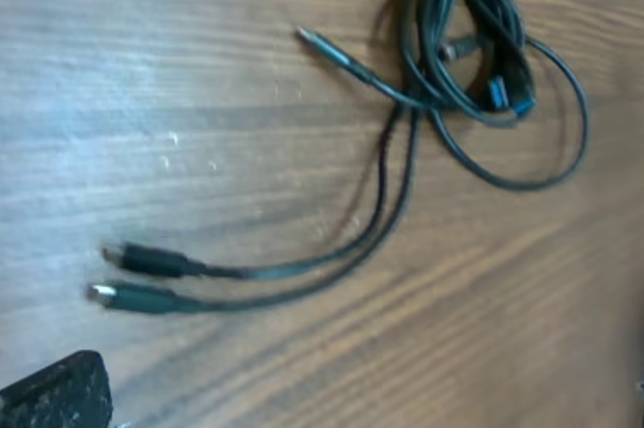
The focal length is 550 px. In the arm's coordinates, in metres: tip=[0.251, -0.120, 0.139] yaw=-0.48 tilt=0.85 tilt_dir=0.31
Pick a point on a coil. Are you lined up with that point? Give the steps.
Coil: at (468, 39)
Going straight down, the gripper lands at: (137, 308)
Error right in the image ≈ 0.182 m
Error up in the image ≈ 0.150 m
Image right, in the arm's axes = (cos(yaw), sin(yaw)) = (cos(-0.48), sin(-0.48)) = (0.887, -0.462)
Image up, in the arm's axes = (-sin(yaw), cos(yaw)) = (0.462, 0.887)
Move = error right × image right + error up × image up = 0.182 × (0.887, -0.462) + 0.150 × (0.462, 0.887) = (0.231, 0.049) m
Goal = tip + move = (0.251, -0.120) + (0.231, 0.049) = (0.482, -0.071) m
Distance to move = √(0.231² + 0.049²) = 0.236 m
Lined up (within 0.02 m)? 0.236 ≥ 0.02, so no
